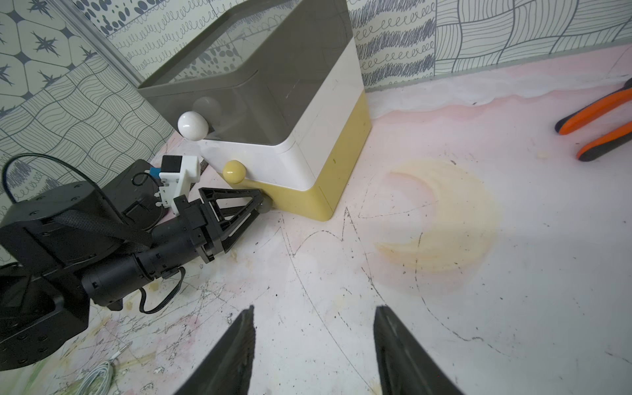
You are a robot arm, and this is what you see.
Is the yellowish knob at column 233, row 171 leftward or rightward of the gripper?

Left.

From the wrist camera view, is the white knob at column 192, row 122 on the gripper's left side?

Yes.

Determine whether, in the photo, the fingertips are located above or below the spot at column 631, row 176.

Below.

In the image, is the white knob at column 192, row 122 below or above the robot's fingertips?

Above.

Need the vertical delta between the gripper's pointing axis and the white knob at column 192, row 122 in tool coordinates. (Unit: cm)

Up: 4.7 cm.

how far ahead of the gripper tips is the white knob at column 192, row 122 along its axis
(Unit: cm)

Approximately 16.9 cm.

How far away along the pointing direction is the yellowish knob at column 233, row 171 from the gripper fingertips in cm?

Approximately 19.6 cm.

